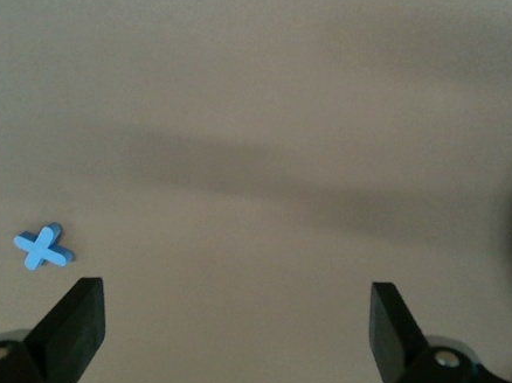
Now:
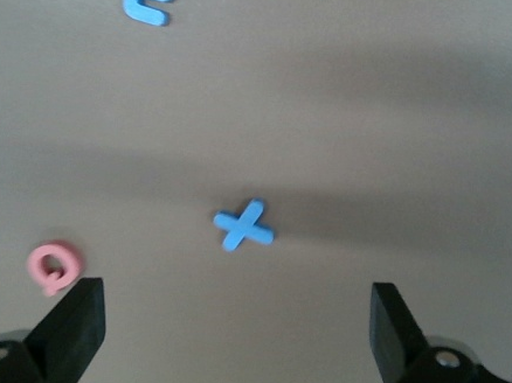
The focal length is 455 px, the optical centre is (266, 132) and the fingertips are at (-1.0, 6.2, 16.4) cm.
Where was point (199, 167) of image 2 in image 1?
out of view
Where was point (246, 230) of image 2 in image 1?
[42, 252]
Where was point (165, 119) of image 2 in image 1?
out of view
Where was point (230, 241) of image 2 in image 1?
[30, 261]
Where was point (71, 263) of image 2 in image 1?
out of view
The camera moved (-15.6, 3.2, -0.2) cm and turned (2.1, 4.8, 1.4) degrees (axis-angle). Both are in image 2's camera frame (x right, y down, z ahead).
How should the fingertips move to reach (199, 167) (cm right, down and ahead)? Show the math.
Same point in image 1: out of view, so can't triangulate
Depth: about 27.9 cm
Right of the camera = (x - centre x) * depth / focal length = (199 - 266) * 27.9 / 455 = -4.1 cm
Down from the camera = (y - centre y) * depth / focal length = (167 - 132) * 27.9 / 455 = 2.1 cm
From the fingertips = (right, down, depth) - fingertips = (-4.1, 2.1, 27.9) - (-1.0, 6.2, 16.4) = (-3.1, -4.1, 11.5) cm
Would closing now pinch that exact spot? no
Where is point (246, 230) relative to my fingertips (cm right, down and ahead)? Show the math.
Same point in image 1: (42, 252)
Lens distortion: small
Without the rotation = (42, 252) rotated by (-2.1, -4.8, -1.4) degrees = (-7, 282)
Shift in x = -7 - 246 = -253 px
Pixels from centre = -7 - 266 = -273 px
Depth = (focal length * move right - pixels from centre * move ahead) / shift = (455 * (-15.6) - (-273) * (-0.2)) / (-253) = (-7098 - 54.6) / (-253) = -7152.6 / (-253) = 28.3 cm
Right of the camera = (x - centre x) * depth / focal length = (246 - 266) * 28.3 / 455 = -1.2 cm
Down from the camera = (y - centre y) * depth / focal length = (230 - 132) * 28.3 / 455 = 6.1 cm
From the fingertips = (right, down, depth) - fingertips = (-1.2, 6.1, 28.3) - (-1.0, 6.2, 16.4) = (-0.2, -0.1, 11.9) cm
Would closing now pinch that exact spot? no
